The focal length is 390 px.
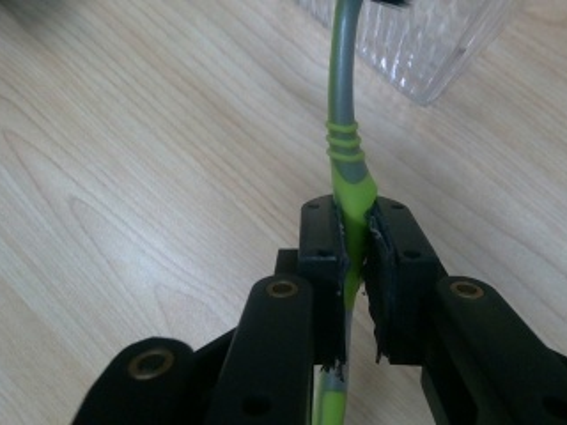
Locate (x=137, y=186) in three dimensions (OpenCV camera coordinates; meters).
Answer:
(-0.068, -0.012, 0.186)

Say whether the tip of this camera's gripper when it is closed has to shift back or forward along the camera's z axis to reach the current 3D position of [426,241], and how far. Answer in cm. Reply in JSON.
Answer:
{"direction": "back", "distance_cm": 3.1}

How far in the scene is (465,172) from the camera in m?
0.17

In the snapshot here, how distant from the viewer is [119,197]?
18.6 centimetres

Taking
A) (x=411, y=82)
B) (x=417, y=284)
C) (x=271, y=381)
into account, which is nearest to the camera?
(x=271, y=381)

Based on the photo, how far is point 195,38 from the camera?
0.19m

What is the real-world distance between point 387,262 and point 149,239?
132 mm

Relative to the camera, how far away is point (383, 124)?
17.6 centimetres

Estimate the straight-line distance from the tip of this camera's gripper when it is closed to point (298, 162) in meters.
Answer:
0.07

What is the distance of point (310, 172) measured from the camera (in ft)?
0.58

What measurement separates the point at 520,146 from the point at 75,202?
0.21 m

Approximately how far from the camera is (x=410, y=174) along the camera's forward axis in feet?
0.56

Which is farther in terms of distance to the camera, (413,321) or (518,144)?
(518,144)

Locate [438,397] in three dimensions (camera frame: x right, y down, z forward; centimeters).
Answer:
(2.8, 3.4, 6.8)

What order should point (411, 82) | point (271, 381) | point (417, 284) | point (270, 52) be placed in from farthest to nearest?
point (270, 52) → point (411, 82) → point (417, 284) → point (271, 381)

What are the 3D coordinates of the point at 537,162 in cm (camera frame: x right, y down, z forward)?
(11.6, -2.3, 16.6)

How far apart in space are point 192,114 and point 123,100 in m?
0.04

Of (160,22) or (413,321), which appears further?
(160,22)

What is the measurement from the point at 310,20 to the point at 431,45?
76 millimetres

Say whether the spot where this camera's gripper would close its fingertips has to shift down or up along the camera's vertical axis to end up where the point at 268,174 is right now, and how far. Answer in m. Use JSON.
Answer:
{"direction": "up", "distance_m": 0.024}

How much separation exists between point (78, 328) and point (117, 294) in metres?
0.02

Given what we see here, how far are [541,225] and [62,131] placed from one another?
0.23m

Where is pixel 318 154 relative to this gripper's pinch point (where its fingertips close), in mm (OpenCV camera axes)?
(-1, -33, 67)

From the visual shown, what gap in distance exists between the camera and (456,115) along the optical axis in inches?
6.81

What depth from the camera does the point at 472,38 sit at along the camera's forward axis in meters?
0.12

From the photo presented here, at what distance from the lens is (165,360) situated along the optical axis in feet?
0.20

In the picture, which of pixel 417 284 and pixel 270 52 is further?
pixel 270 52
